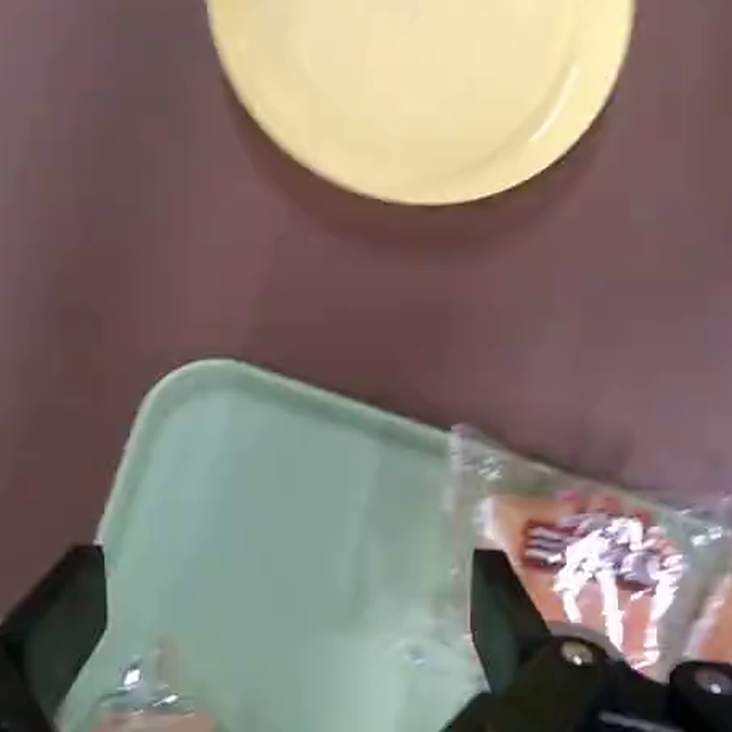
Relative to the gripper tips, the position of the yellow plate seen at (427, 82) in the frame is higher.
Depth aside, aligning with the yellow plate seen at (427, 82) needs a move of 5.2 cm to the right and 15.7 cm up.
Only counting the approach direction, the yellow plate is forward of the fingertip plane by 14.6 cm.
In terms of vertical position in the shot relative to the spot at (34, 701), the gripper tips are further up.
